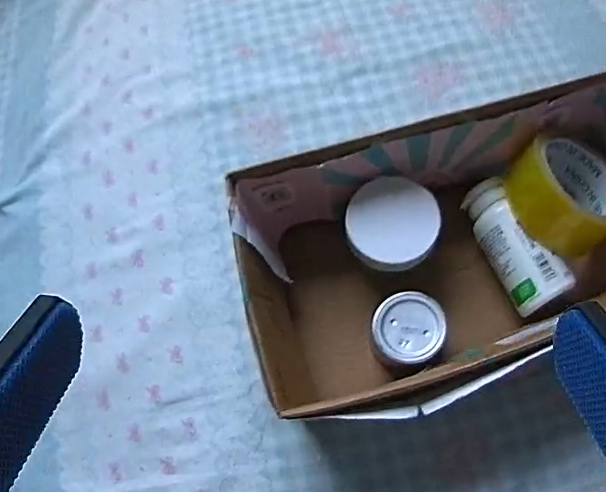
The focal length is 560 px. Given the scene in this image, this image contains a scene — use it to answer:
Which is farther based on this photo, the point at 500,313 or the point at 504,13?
the point at 504,13

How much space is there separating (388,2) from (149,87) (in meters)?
0.283

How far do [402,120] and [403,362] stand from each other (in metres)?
0.235

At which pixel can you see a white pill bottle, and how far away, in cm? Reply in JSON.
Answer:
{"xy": [517, 252], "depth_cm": 41.3}

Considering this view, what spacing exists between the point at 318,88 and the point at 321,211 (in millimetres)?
156

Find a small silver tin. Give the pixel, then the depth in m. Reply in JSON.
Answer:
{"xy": [409, 329], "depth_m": 0.404}

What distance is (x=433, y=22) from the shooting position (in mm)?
552

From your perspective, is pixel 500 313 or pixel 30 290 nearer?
pixel 500 313

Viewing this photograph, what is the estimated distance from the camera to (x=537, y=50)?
20.41 inches

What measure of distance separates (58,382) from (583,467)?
412mm

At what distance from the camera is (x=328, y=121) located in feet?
1.735

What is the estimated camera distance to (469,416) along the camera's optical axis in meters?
0.413

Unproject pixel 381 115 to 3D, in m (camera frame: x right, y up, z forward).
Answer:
(0.075, 0.124, 0.522)

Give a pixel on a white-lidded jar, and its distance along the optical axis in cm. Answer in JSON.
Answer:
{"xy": [394, 222], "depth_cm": 42.1}

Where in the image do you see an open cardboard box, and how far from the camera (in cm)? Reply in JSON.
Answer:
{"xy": [261, 316], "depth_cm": 37.7}

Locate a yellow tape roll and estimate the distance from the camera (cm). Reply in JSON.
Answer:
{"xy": [568, 193], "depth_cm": 41.3}

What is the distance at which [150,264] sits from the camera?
50.6 centimetres

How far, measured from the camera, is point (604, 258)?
17.01 inches

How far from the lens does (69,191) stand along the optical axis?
55.2 cm

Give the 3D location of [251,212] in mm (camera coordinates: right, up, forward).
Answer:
(-38, 25, 419)

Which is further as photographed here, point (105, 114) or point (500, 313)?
point (105, 114)

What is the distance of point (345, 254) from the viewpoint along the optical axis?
470 mm
